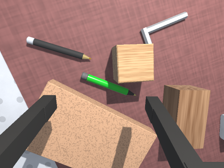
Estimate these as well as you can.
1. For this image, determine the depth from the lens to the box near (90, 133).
8.3 in
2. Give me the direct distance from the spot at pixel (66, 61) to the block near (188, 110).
7.2 in
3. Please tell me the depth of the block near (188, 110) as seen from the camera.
8.1 in
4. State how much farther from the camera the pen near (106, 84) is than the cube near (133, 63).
1.4 in
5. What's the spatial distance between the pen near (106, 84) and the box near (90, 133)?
2.8 in
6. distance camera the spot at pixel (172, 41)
9.3 in
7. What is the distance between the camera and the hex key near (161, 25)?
8.7 in
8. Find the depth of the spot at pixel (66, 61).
8.7 in
